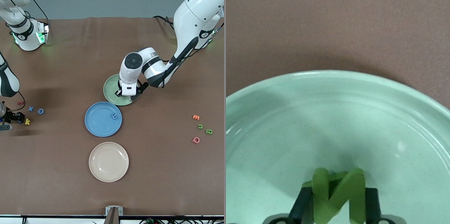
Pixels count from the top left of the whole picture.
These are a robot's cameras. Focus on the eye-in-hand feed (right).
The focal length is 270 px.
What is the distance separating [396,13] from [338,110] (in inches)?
2.41

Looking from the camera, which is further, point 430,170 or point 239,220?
point 239,220

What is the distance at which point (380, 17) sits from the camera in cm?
14.2

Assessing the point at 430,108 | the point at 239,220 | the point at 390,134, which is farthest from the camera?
the point at 239,220

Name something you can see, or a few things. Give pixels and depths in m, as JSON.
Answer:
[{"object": "green letter", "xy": [334, 194], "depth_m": 0.142}]

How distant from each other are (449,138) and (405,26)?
64 millimetres

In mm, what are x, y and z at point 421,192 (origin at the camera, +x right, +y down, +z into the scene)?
(52, 50, 164)

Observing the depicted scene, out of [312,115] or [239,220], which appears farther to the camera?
[239,220]

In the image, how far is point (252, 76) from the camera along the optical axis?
15.7 cm

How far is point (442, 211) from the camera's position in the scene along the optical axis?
0.17 metres

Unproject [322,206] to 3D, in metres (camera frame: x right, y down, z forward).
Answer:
(-0.008, 0.050, 0.143)

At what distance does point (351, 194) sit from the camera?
0.14 metres

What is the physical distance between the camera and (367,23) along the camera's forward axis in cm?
14.3

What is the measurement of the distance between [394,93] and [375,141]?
38 mm

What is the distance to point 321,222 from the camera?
14.5cm

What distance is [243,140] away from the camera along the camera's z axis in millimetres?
162

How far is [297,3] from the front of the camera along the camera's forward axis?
0.14 metres

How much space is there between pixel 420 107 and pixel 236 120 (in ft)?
0.32
